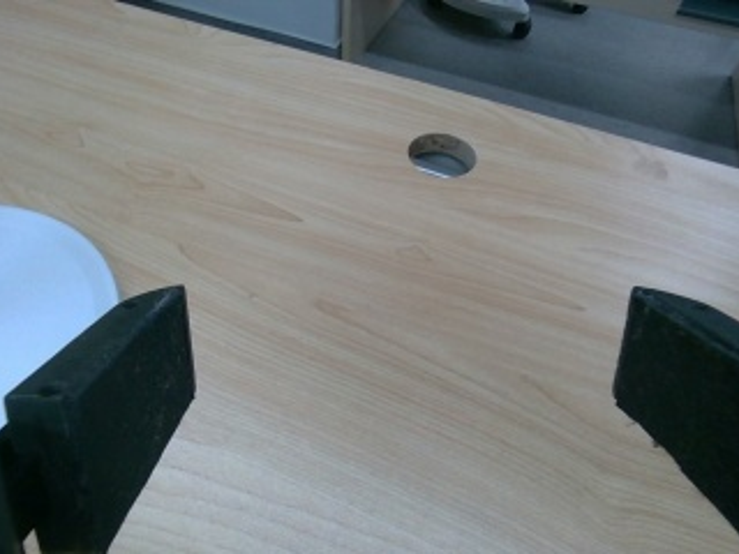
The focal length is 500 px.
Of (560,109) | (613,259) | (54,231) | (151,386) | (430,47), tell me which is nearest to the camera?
(151,386)

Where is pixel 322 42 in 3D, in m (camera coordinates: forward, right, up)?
(1.431, -0.136, 0.672)

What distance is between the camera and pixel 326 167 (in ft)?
1.141

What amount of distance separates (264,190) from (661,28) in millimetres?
1977

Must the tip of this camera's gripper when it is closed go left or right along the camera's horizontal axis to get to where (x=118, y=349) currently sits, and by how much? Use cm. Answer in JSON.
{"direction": "left", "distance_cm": 4.2}

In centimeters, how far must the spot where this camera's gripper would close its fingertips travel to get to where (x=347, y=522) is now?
14.0

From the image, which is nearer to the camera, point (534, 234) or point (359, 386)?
point (359, 386)

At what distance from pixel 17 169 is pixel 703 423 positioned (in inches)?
15.39

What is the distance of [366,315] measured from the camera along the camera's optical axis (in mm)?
275

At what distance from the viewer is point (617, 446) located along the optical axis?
239 millimetres

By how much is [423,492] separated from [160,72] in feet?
1.235

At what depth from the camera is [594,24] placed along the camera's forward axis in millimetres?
1746

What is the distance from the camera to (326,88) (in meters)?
0.407

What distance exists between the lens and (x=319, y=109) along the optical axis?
0.389m

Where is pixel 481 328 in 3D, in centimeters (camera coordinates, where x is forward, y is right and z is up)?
(27.5, 6.1, -2.8)

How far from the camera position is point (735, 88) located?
1.534 meters

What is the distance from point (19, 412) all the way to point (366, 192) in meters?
0.287

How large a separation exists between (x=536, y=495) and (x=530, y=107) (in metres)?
1.368

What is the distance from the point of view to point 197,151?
1.146ft

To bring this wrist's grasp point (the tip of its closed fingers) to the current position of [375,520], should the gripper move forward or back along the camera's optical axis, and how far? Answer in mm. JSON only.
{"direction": "forward", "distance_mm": 100}

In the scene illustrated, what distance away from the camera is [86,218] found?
305 millimetres

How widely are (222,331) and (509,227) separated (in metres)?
0.187

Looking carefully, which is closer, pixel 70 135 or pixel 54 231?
pixel 54 231

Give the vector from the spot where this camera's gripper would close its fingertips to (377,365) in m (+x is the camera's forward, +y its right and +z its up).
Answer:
(0.145, -0.003, -0.039)

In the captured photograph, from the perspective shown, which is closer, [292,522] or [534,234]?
[292,522]

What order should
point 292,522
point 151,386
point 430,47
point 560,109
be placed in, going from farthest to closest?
1. point 430,47
2. point 560,109
3. point 292,522
4. point 151,386

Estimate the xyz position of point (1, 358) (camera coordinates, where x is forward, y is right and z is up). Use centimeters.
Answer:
(23.4, -17.5, -3.9)
